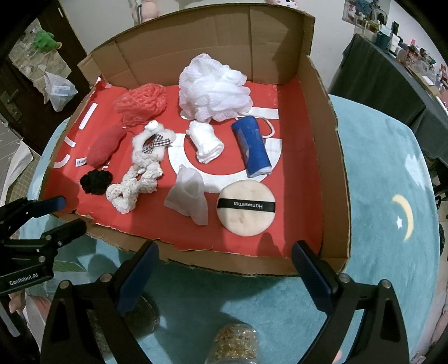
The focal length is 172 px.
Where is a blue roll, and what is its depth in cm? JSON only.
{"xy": [252, 146], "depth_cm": 17.0}
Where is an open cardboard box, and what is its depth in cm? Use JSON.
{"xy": [332, 156], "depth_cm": 10.9}
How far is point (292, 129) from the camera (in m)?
0.182
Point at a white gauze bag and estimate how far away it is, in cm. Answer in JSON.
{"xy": [188, 194], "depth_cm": 15.2}
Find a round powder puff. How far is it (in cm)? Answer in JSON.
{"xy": [245, 206], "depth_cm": 15.2}
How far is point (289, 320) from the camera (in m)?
0.123
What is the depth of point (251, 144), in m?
0.171
